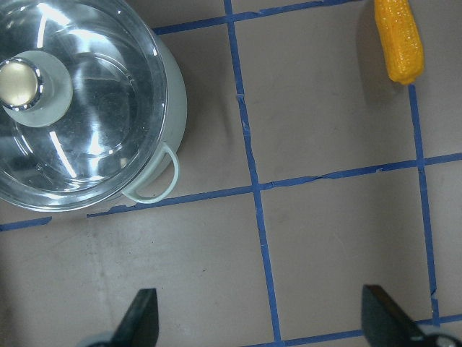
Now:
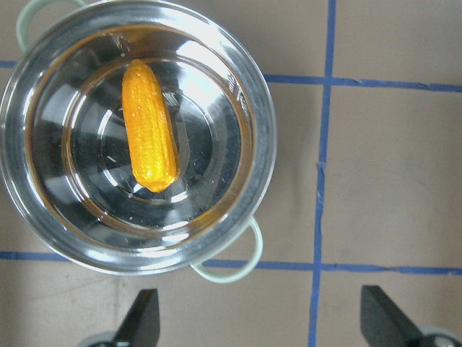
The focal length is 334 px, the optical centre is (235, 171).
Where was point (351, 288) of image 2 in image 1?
[290, 200]
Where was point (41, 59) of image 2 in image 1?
out of view
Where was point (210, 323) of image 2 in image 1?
[174, 253]
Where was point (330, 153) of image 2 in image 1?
[246, 84]
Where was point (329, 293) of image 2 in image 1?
[271, 208]
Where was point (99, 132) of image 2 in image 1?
hidden
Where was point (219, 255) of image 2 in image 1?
[168, 194]
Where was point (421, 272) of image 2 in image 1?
[351, 174]
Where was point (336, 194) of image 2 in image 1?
[259, 120]
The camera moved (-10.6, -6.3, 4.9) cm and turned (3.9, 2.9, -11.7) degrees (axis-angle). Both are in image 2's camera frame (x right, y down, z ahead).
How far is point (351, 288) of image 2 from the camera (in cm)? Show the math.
Same point in image 1: (290, 200)
Lens distortion: small
Corrected for the turn = (290, 200) rotated by (-3.9, -2.9, 11.7) degrees = (264, 232)
Shift in x = 264 − 351 = -87 px
Pixels from centre = 264 − 235 = 29 px
Depth = (focal length × move right − pixels from centre × move ahead) ÷ shift = (334 × (-10.6) − 29 × 4.9) ÷ (-87) = (-3540.4 − 142.1) ÷ (-87) = -3682.5 ÷ (-87) = 42.3 cm
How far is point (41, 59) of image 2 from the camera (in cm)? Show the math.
Same point in image 1: out of view, so can't triangulate
Estimated depth ≈ 28.4 cm
